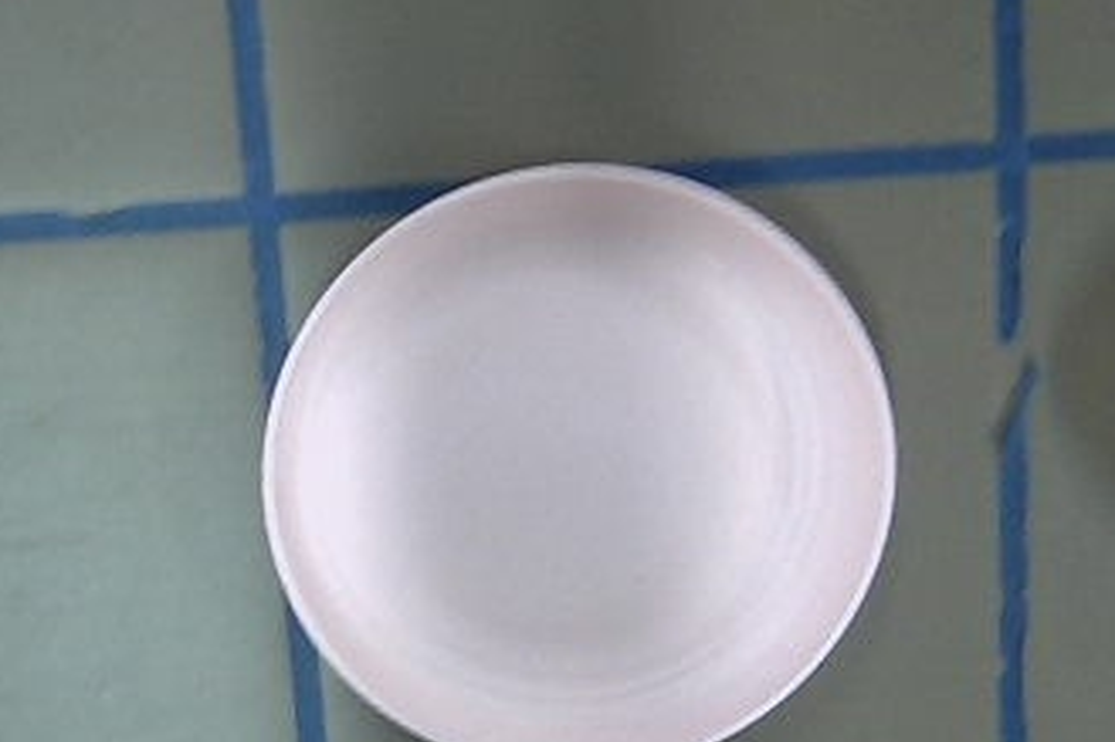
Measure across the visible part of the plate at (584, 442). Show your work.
Actual size ≈ 19.9 cm
Opposite edges: (262, 469), (893, 469)
Size in pixels = 893 - 262 = 631 px
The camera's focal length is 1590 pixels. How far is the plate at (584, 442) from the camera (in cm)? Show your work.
Depth = focal length × actual size / size in pixels = 1590 × 19.9 / 631 = 50.1 cm
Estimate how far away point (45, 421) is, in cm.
51.6
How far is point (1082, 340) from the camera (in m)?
0.520
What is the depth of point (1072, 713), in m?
0.546
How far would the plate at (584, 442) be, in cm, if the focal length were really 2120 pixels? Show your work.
Depth = focal length × actual size / size in pixels = 2120 × 19.9 / 631 = 66.9 cm
